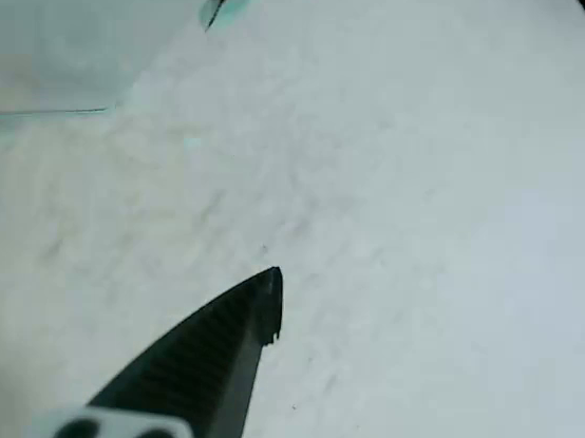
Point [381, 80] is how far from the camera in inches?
12.5

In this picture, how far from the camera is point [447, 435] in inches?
13.6

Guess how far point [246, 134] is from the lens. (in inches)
11.6

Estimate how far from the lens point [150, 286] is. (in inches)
11.1

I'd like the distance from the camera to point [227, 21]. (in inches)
11.3

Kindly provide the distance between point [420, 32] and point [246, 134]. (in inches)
5.6

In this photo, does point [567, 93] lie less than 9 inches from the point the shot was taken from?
No.

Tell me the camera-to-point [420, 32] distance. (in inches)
12.7

